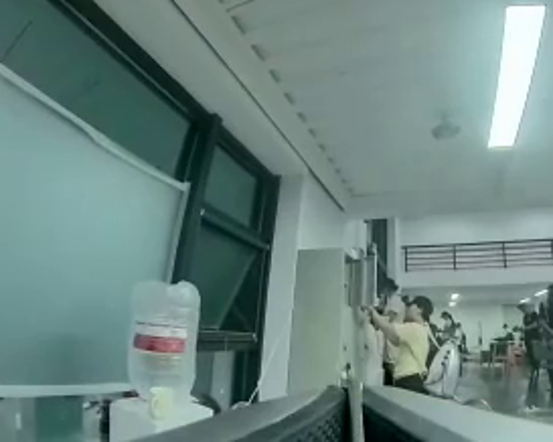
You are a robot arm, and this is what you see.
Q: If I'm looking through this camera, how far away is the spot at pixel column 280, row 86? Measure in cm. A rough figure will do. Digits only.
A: 219
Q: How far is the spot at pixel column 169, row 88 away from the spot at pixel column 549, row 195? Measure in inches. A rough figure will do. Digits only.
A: 148
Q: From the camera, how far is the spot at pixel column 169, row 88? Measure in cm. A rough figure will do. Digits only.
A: 183
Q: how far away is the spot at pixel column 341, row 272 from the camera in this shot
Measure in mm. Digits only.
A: 2252
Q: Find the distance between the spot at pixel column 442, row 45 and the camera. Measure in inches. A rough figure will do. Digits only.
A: 61
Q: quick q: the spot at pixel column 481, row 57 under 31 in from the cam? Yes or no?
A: no
